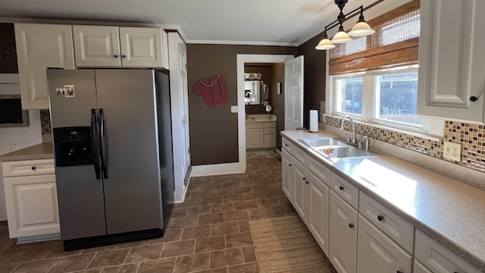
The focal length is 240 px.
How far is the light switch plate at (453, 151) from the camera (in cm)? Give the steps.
Edge pixels: (452, 141), (452, 161)
Physical span ≈ 12.5 cm
Span in pixels = 161 − 141 = 20 px
Depth = focal length × physical span / span in pixels = 240 × 12.5 / 20 = 150.0 cm
